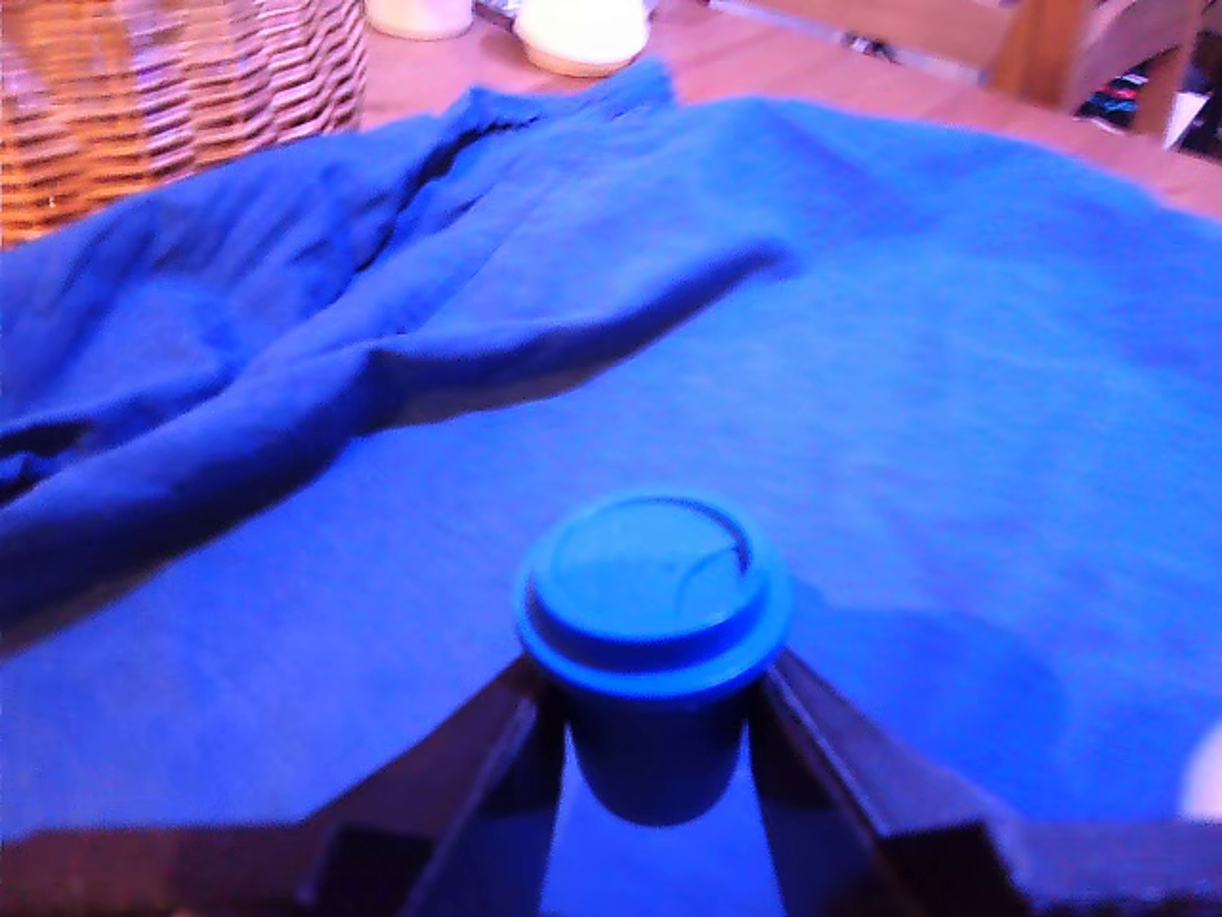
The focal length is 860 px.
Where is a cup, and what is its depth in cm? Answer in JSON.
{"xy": [655, 602], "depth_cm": 10.3}
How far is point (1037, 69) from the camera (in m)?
0.622
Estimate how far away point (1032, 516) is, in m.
0.264
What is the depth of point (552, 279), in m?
0.310
